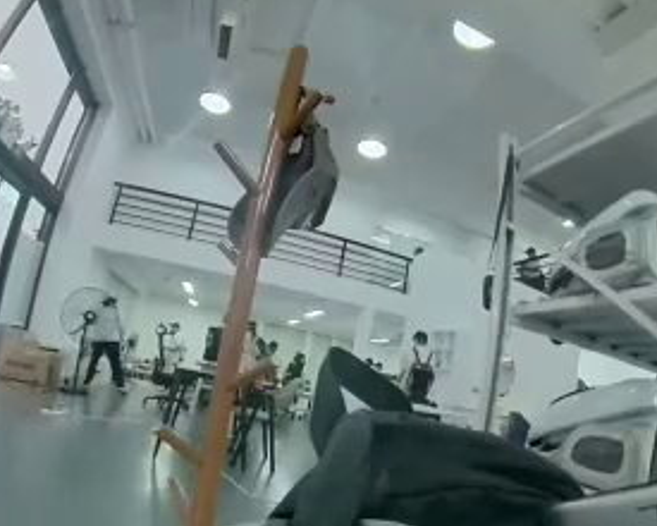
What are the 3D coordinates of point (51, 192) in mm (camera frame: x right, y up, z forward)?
(-3742, 1138, 4298)

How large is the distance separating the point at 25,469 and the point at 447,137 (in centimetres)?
636.0

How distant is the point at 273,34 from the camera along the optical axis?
4525mm

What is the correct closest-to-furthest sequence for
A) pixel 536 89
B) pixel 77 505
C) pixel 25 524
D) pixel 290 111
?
pixel 290 111 < pixel 25 524 < pixel 77 505 < pixel 536 89

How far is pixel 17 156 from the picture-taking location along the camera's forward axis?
3379 millimetres

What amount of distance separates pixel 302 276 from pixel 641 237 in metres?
5.739

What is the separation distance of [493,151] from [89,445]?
651.8 centimetres

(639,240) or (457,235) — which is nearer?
(639,240)

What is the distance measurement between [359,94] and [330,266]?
9.361 ft

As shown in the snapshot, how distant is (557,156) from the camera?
94.5 centimetres

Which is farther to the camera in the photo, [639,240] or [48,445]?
[48,445]

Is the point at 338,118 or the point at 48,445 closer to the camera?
the point at 48,445

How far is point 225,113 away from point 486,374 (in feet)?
19.927

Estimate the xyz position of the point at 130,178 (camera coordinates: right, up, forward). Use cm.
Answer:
(-342.0, 160.3, 594.8)

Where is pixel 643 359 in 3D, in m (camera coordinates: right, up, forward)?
(1.278, -0.320, 1.165)

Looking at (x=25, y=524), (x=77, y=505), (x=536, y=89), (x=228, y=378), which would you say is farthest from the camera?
(x=536, y=89)

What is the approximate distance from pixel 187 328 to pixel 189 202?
221.7cm

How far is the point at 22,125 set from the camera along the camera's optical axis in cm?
345.8

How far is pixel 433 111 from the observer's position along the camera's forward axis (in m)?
5.278

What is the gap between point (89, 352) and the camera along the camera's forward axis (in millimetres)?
3962

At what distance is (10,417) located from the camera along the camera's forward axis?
2164mm

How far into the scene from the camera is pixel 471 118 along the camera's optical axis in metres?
5.225

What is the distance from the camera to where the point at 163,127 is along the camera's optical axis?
6165 mm
